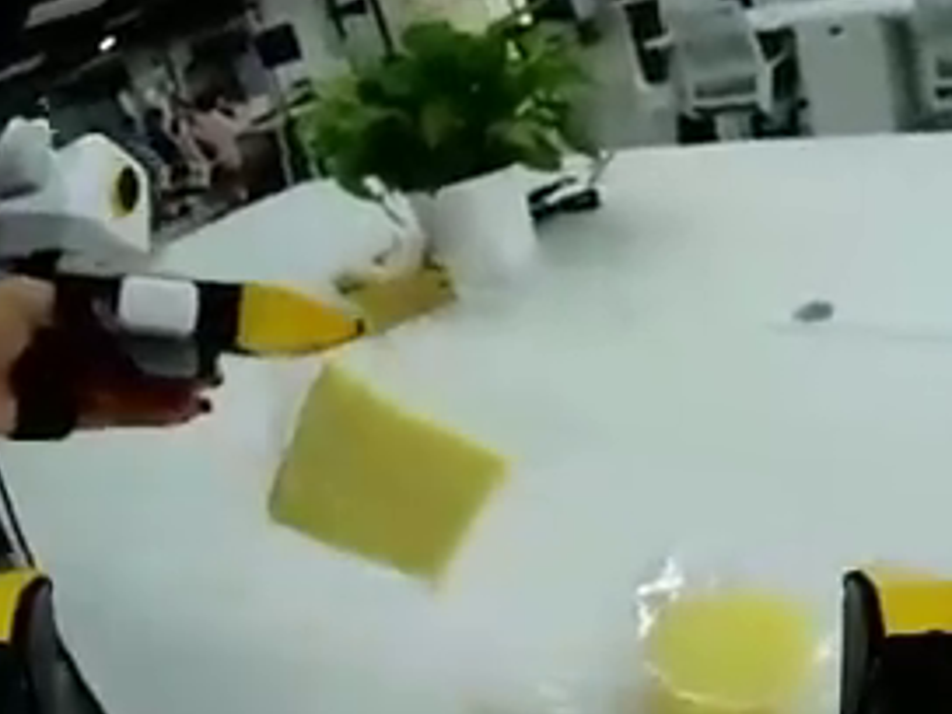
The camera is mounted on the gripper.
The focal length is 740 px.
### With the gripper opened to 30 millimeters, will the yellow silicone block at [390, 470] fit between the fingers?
No.

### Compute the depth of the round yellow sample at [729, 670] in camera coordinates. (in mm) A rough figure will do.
264

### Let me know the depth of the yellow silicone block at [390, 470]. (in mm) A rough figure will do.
288

